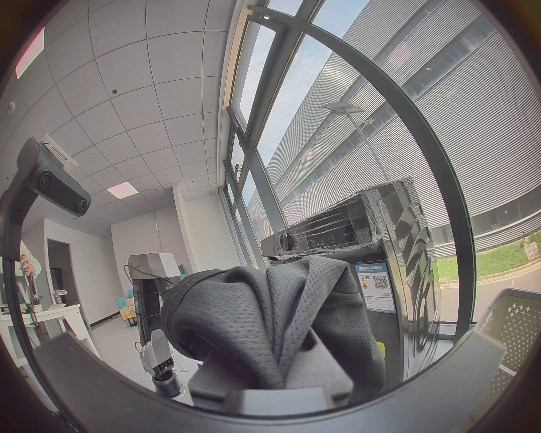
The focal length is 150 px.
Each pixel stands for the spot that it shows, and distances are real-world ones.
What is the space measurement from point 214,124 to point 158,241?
3.962 m

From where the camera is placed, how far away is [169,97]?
4.693ft

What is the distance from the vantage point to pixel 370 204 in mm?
217

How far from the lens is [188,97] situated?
5.191 ft

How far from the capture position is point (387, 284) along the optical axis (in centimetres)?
20.1

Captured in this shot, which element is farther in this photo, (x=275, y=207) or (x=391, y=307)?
(x=275, y=207)

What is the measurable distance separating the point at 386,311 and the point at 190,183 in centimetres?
456.8

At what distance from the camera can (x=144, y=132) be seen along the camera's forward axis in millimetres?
1733

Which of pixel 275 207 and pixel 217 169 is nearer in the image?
pixel 275 207

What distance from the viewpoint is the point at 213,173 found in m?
3.892

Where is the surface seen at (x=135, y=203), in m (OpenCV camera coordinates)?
(-3.985, -0.386, 3.394)

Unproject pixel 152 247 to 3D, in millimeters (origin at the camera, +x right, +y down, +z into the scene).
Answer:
(-3770, 985, 3919)

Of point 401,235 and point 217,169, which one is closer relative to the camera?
point 401,235

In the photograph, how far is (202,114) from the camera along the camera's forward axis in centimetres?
199.7

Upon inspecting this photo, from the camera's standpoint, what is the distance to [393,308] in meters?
0.190

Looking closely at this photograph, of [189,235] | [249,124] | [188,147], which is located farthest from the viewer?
[189,235]

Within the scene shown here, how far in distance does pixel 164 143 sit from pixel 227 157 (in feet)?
4.846

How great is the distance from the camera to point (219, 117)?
215.9 cm

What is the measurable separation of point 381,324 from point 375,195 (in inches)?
10.37

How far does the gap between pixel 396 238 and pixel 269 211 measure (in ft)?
5.081

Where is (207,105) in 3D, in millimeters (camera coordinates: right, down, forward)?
(-979, -1738, 1865)

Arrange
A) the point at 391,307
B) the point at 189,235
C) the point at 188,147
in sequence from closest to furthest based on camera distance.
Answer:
the point at 391,307, the point at 188,147, the point at 189,235

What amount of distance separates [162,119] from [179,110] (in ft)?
1.019
